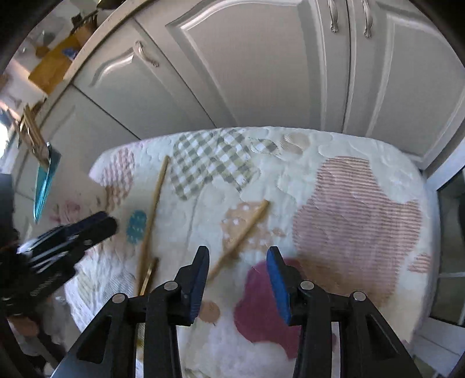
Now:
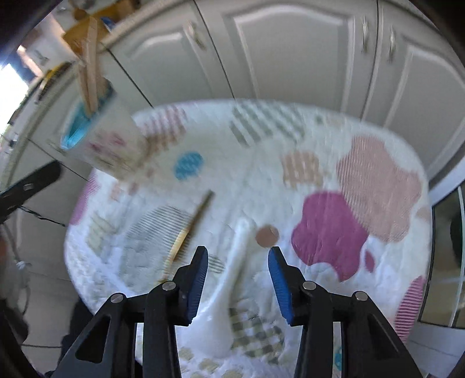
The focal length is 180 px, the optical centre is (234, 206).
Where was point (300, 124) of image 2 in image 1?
[246, 161]
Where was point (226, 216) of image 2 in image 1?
hidden
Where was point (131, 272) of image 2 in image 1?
hidden
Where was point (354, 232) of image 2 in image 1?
hidden
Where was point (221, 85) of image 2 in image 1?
[187, 100]
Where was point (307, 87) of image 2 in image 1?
[277, 85]
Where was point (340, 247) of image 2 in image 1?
hidden
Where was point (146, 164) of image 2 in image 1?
hidden
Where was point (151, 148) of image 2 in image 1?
[108, 200]
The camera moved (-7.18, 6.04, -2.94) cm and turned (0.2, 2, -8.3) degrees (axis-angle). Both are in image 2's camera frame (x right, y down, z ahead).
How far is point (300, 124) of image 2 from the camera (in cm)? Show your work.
In image 1: (246, 161)
Lens distortion: too large to triangulate
Estimated depth ≈ 20.0 cm
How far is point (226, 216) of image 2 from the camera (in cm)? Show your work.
In image 1: hidden, so can't triangulate
Estimated depth ≈ 18.4 cm
